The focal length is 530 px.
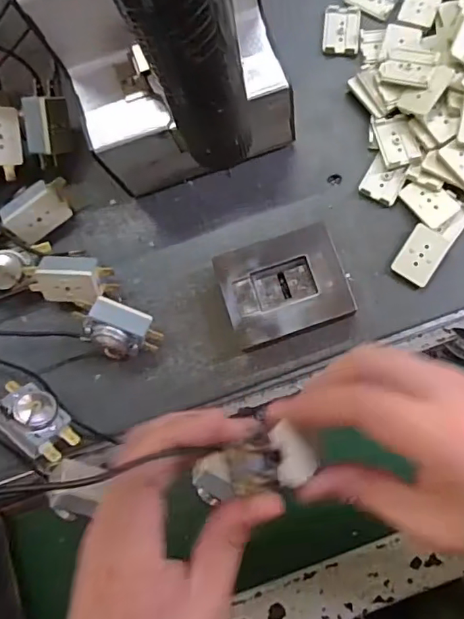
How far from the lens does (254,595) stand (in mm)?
373

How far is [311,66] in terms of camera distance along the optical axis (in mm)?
391

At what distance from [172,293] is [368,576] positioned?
237 millimetres

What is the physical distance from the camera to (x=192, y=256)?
1.251 ft

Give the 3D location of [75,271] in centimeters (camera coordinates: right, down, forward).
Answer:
(-10.1, -2.7, 36.1)

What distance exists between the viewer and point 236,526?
230 millimetres

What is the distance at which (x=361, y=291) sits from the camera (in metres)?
0.361

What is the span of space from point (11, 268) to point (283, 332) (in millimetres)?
186

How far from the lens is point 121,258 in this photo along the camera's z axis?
1.260 ft

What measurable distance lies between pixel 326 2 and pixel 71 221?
26.3 cm

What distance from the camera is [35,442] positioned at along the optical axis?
1.114 ft

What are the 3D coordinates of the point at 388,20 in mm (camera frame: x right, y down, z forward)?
(122, -224, 379)

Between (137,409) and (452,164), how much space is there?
27.3 cm

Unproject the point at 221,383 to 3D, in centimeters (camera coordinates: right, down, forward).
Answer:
(-0.4, 4.9, 36.5)

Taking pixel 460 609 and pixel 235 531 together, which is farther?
pixel 460 609

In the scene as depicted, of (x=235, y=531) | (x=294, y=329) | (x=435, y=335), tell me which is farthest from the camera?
(x=435, y=335)

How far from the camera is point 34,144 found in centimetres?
37.8

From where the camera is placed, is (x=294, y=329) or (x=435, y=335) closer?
(x=294, y=329)

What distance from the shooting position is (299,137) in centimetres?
38.1

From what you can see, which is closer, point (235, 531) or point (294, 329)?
point (235, 531)

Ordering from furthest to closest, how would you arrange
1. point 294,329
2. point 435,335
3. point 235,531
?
1. point 435,335
2. point 294,329
3. point 235,531

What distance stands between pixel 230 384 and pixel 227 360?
0.016m

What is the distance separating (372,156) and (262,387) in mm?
185
